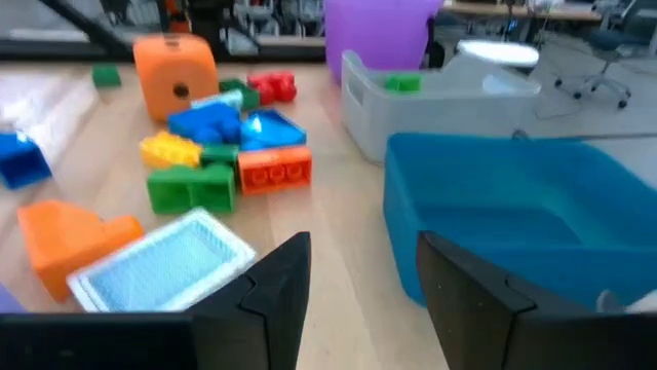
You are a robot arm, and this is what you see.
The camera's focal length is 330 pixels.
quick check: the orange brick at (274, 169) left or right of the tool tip left
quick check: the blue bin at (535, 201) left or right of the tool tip right
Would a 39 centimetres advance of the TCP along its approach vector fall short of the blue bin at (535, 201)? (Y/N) N
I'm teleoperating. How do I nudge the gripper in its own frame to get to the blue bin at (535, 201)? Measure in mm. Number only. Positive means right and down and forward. [181, 66, 189]
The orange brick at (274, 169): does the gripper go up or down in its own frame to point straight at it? down
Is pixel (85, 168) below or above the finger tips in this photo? above
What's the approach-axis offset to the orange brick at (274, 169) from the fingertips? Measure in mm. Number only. 183
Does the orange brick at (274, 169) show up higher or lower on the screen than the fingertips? higher
